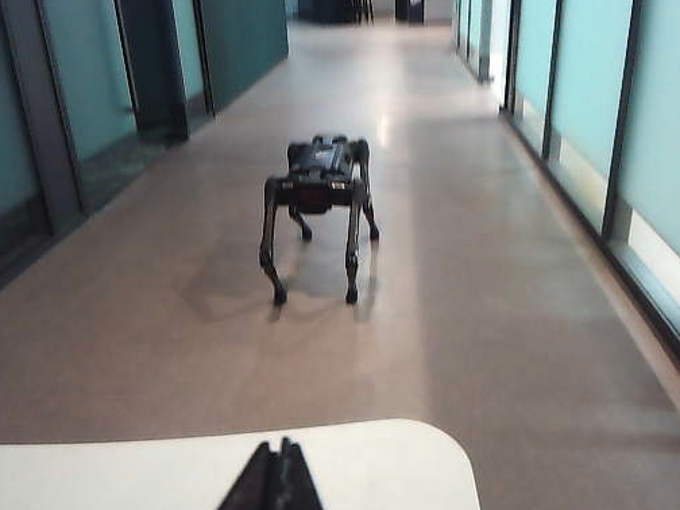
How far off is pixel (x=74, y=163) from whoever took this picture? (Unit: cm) Approximately 276.9 cm.
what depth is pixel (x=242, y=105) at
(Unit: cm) Approximately 509.0 cm.
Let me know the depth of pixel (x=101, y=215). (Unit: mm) Approximately 2952 mm.
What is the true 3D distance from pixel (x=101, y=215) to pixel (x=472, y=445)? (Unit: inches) Approximately 85.6 in.
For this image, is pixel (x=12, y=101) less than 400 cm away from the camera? Yes.
